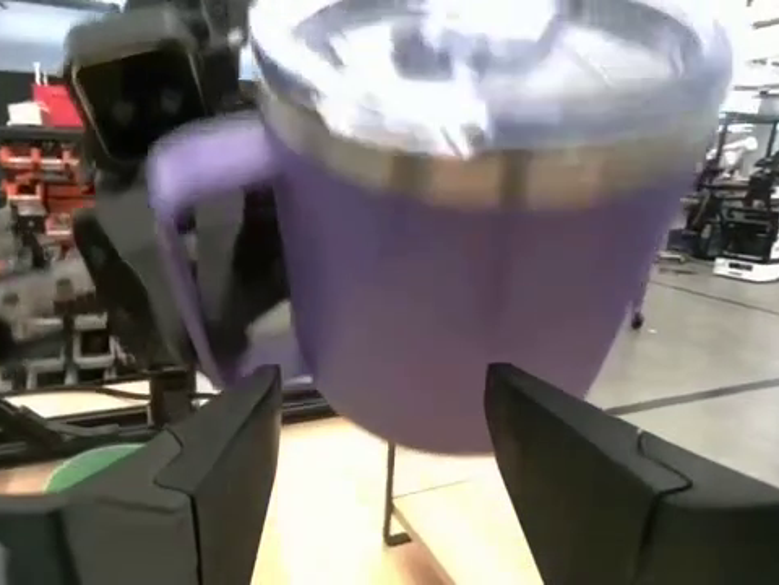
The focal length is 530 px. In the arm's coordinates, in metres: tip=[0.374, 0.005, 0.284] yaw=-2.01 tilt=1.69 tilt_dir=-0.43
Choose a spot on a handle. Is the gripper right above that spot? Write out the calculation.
Handle: at (211, 160)
Spot straight below the gripper: (381, 382)
Gap right in the image ≈ -0.037 m
Gap up in the image ≈ 0.015 m
Image right, in the arm's axes = (cos(yaw), sin(yaw)) = (cos(-2.01), sin(-2.01)) = (-0.425, -0.905)
Image up, in the arm's axes = (-sin(yaw), cos(yaw)) = (0.905, -0.425)
Move = gap right × image right + gap up × image up = -0.037 × (-0.425, -0.905) + 0.015 × (0.905, -0.425) = (0.029, 0.027) m
New position = tip + move = (0.374, 0.005) + (0.029, 0.027) = (0.403, 0.032) m
Distance to move = √(0.029² + 0.027²) = 0.040 m
Lined up (within 0.02 m)? 0.040 ≥ 0.02, so no
